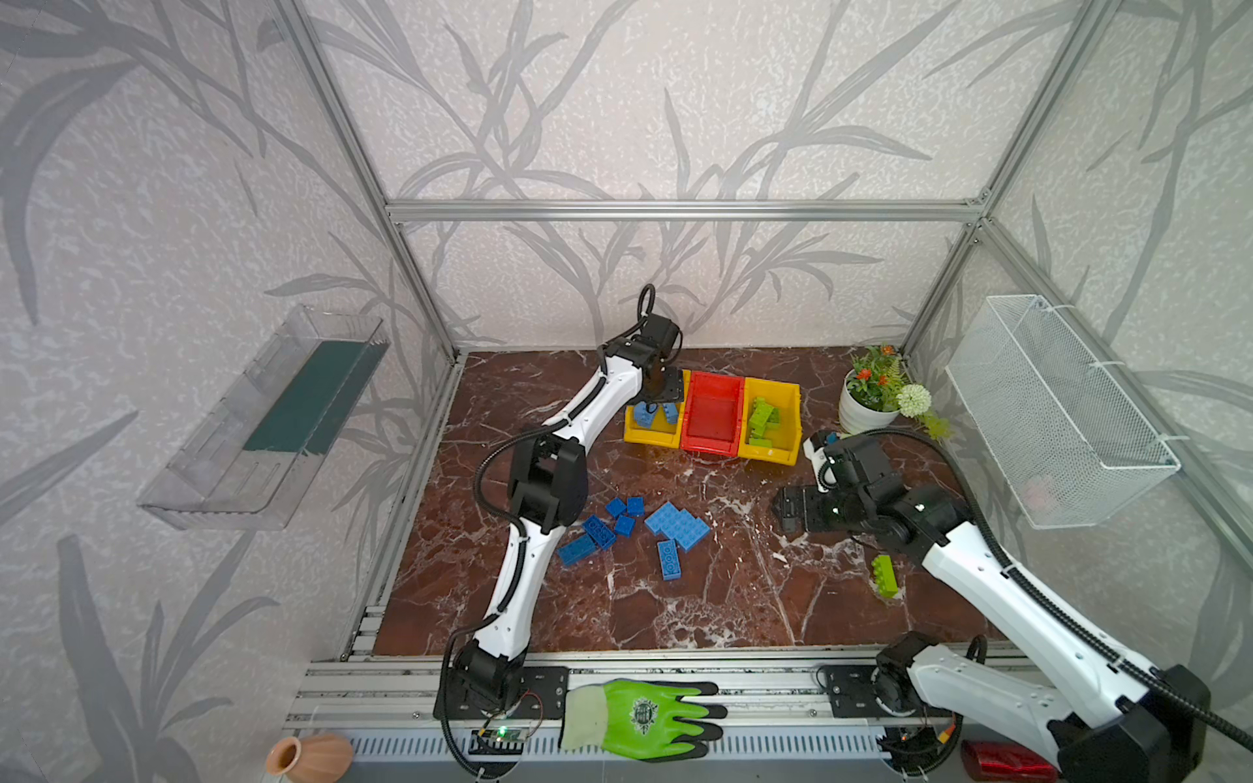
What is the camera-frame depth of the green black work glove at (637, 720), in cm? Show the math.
Physical span ≈ 22.2 cm
Edges: (563, 716), (711, 723)
Apparent span = √((711 − 563)² + (723 − 716)²) = 148 px
Focal length ≈ 480 px
Depth = focal length × physical span ÷ apparent span = 480 × 22.2 ÷ 148 = 72.0 cm
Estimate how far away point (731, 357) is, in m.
1.218
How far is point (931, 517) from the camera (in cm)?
52.5
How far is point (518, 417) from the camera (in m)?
1.100
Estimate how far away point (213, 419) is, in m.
0.612
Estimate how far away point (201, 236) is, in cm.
60.0
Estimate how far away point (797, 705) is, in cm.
74.5
